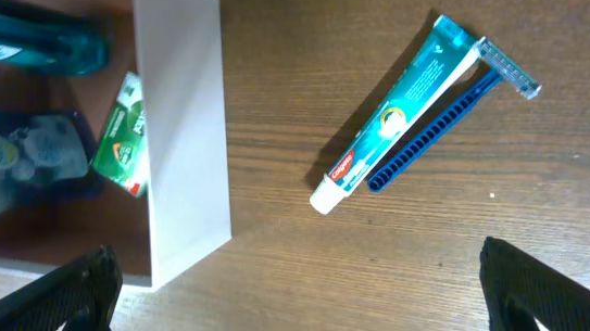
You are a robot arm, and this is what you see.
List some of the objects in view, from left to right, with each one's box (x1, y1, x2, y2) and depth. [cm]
1. green soap package: [91, 72, 149, 196], 27.7 cm
2. toothpaste tube: [310, 15, 480, 214], 21.7 cm

